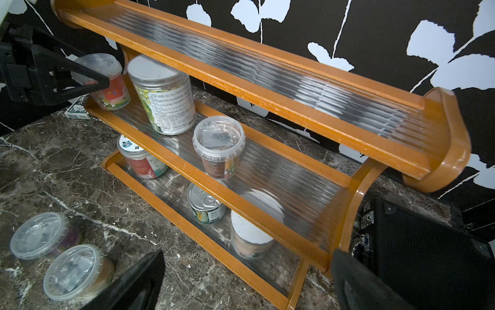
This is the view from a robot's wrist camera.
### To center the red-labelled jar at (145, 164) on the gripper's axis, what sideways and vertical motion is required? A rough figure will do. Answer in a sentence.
The sideways and vertical offset from the gripper's axis to the red-labelled jar at (145, 164) is 218 mm to the left and 88 mm down.

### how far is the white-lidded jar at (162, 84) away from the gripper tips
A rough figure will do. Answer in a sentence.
The white-lidded jar at (162, 84) is located 238 mm from the end effector's fingertips.

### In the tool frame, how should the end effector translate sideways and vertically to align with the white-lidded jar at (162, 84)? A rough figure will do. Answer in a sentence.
To center the white-lidded jar at (162, 84) on the tool axis, the gripper moves 117 mm to the left and 67 mm up.

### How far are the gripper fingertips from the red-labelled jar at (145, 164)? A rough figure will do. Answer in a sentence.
The separation between the fingertips and the red-labelled jar at (145, 164) measures 354 mm.

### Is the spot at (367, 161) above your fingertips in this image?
Yes.

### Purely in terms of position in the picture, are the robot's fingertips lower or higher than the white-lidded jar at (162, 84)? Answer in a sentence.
The robot's fingertips are lower in the picture.

